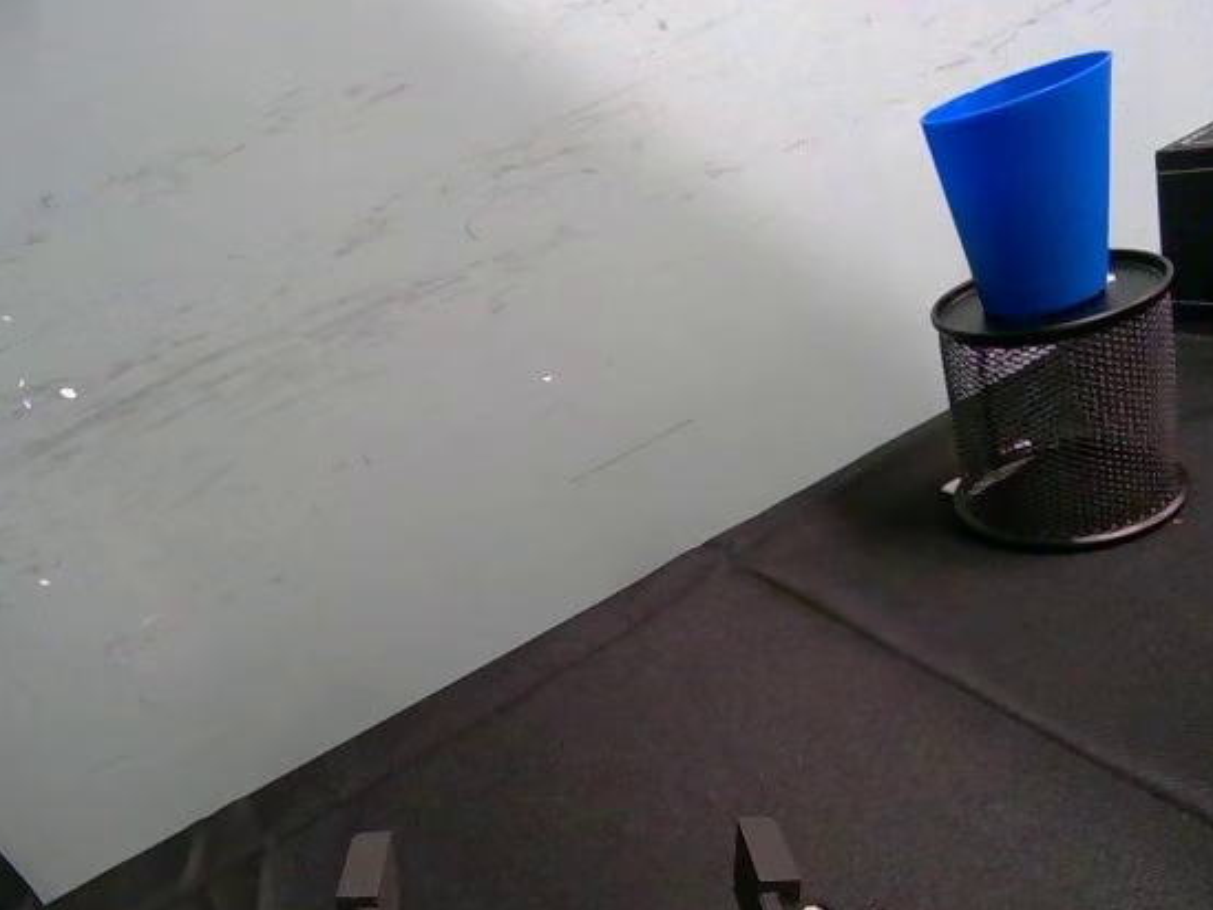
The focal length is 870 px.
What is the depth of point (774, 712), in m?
0.337
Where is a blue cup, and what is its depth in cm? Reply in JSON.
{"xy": [1021, 149], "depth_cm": 30.4}
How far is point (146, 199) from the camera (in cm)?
57.5
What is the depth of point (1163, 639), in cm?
29.6
